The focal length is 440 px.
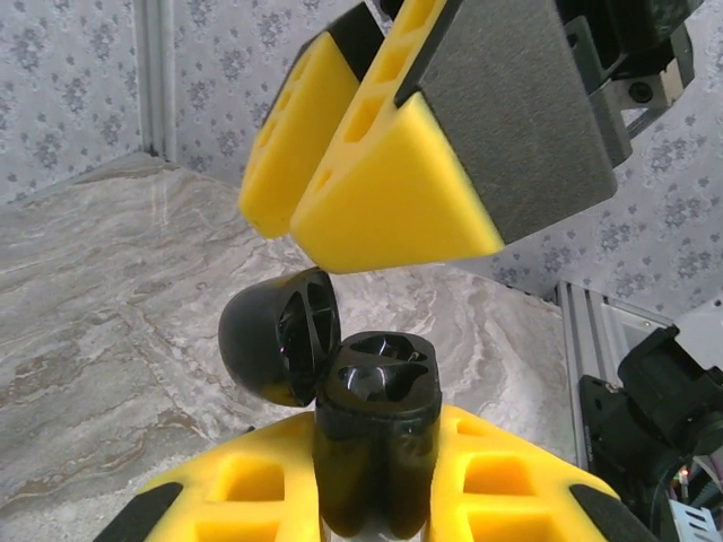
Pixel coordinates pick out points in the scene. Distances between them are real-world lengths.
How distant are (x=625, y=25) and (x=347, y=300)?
47.0 cm

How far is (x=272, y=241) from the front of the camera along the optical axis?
24.20 inches

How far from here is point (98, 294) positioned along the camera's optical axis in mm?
462

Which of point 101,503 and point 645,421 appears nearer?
point 101,503

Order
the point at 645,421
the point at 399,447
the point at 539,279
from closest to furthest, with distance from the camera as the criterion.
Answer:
the point at 399,447 → the point at 645,421 → the point at 539,279

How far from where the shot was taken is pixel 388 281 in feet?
1.968

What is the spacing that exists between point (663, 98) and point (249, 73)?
2.273 feet

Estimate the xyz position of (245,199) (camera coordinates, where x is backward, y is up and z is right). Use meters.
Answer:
(-0.133, 0.022, -0.037)

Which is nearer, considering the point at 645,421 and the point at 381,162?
the point at 381,162

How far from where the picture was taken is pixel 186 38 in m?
0.693

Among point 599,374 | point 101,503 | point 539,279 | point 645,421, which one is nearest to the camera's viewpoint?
point 101,503

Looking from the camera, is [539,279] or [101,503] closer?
[101,503]

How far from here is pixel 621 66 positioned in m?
0.109

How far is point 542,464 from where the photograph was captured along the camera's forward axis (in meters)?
0.067

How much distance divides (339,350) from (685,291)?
0.754 metres

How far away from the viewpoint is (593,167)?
9.3cm

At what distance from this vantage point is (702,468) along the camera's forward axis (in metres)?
0.457

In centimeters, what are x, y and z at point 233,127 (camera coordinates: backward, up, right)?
(-74.8, 24.5, -22.6)

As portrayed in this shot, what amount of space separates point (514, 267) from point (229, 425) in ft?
1.693

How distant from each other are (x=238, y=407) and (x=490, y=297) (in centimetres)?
37.9

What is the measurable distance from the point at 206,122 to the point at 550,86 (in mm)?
777

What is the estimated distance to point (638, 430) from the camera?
15.86 inches

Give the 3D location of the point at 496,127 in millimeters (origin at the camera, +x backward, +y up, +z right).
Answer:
(-80, 26, 23)
